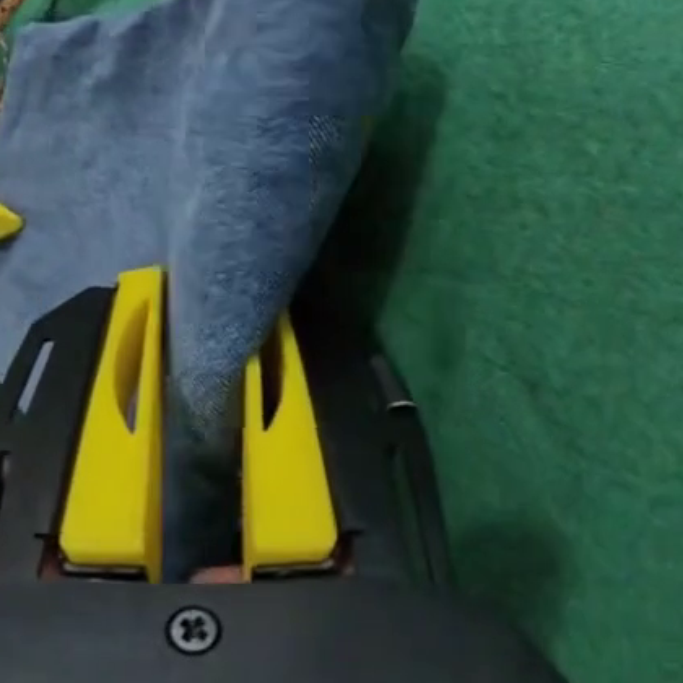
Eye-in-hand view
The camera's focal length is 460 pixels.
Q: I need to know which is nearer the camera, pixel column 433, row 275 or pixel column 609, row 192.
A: Pixel column 609, row 192.
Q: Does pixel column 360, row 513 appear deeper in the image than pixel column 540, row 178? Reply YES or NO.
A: NO.
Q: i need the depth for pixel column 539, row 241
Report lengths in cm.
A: About 15 cm.
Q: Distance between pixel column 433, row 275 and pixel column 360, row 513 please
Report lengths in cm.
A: About 12 cm.
